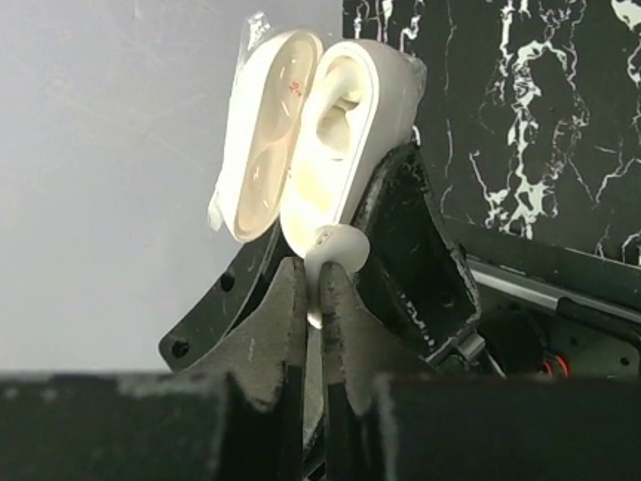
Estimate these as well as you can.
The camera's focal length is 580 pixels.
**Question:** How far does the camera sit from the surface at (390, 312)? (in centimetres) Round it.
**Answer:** 19 cm

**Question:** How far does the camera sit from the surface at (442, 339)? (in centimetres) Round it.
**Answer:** 20 cm

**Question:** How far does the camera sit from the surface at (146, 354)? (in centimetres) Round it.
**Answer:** 65 cm

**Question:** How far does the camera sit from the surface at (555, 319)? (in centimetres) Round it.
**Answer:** 47 cm

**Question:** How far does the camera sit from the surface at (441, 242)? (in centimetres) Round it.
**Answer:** 19 cm

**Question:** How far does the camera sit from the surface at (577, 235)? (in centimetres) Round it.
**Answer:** 44 cm

